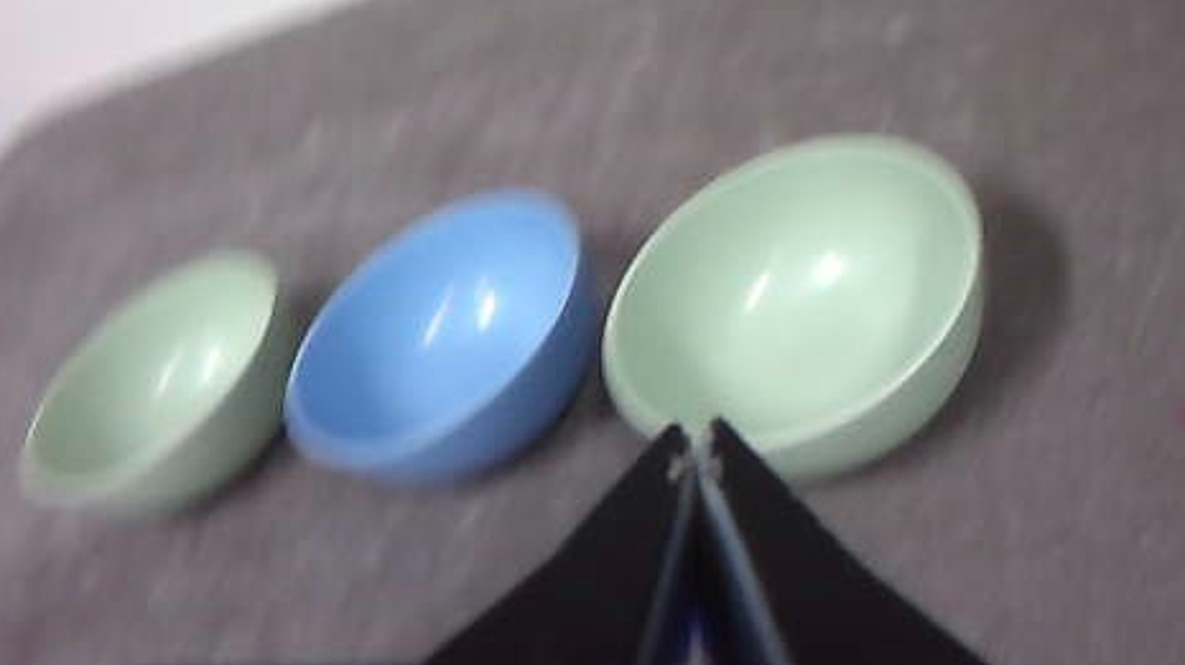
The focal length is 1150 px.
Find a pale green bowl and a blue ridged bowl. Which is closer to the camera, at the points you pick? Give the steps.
Pale green bowl: pixel (161, 378), depth ≈ 57.7 cm
Blue ridged bowl: pixel (442, 329), depth ≈ 52.2 cm
Compare the depths: 52.2 < 57.7
Closer to the camera: blue ridged bowl
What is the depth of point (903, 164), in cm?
39.9
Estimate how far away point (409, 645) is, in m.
0.424
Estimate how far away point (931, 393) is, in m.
0.352
